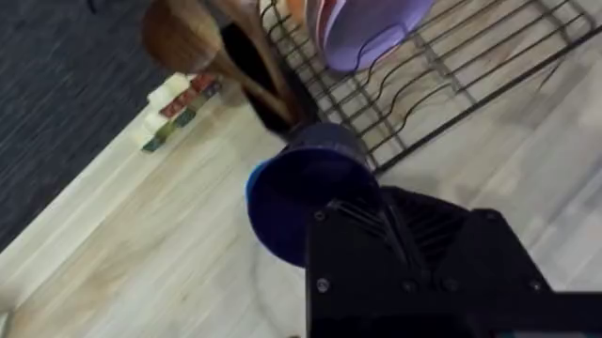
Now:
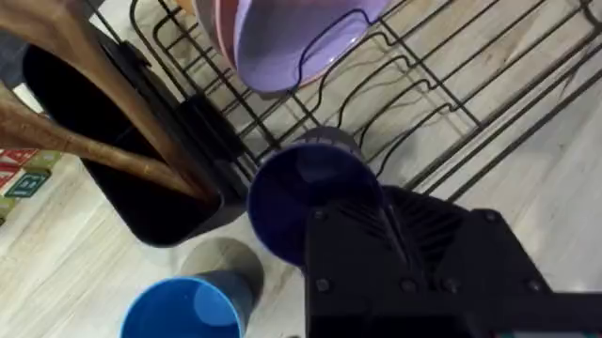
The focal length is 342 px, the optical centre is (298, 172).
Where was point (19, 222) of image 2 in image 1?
[173, 143]
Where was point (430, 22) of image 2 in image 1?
[449, 35]
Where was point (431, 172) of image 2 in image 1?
[438, 133]
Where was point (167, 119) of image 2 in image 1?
[285, 72]
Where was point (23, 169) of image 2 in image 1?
[185, 107]
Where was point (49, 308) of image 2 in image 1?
[186, 194]
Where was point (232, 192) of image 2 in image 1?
[315, 114]
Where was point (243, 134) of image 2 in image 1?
[317, 98]
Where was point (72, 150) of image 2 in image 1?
[239, 79]
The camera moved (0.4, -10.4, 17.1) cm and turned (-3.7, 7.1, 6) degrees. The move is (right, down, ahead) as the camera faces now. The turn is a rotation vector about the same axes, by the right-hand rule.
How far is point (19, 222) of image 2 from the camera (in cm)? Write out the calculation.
In image 1: (173, 143)
Lens distortion: small
Corrected for the turn = (173, 143) rotated by (3.7, -7.1, -6) degrees = (118, 135)
Shift in x = 118 - 19 = 99 px
Pixels from centre = 118 - 298 = -180 px
Depth = (focal length * move right - pixels from centre * move ahead) / shift = (342 * 0.4 - (-180) * 17.1) / 99 = (136.8 - (-3078)) / 99 = 3214.8 / 99 = 32.5 cm
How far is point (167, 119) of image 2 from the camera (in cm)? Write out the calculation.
In image 1: (285, 72)
Lens distortion: small
Corrected for the turn = (285, 72) rotated by (3.7, -7.1, -6) degrees = (229, 50)
Shift in y = 50 - 119 = -69 px
Pixels from centre = 50 - 172 = -122 px
Depth = (focal length * move down - pixels from centre * move ahead) / shift = (342 * (-10.4) - (-122) * 17.1) / (-69) = (-3556.8 - (-2086.2)) / (-69) = -1470.6 / (-69) = 21.3 cm
